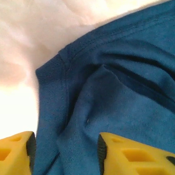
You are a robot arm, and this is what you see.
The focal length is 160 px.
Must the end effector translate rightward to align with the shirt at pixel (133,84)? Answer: yes
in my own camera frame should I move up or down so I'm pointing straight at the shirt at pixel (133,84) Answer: up
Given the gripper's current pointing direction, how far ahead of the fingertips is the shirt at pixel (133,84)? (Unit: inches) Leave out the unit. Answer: 1.9
